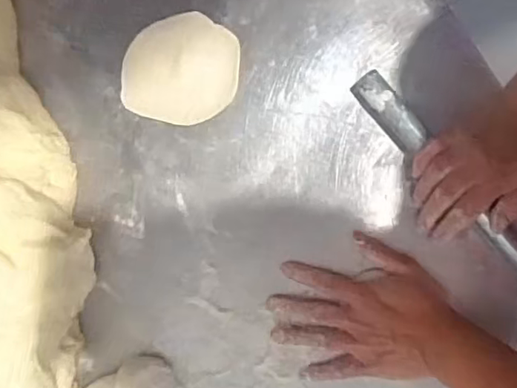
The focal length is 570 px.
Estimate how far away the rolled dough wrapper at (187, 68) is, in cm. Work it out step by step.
Opposite edges: (121, 69), (239, 68)
Physical span: about 11.9 cm
Span in pixels = sqrt((239 - 121)^2 + (69 - 68)^2) = 118 px
Depth = focal length * physical span / span in pixels = 570 * 11.9 / 118 = 57.5 cm
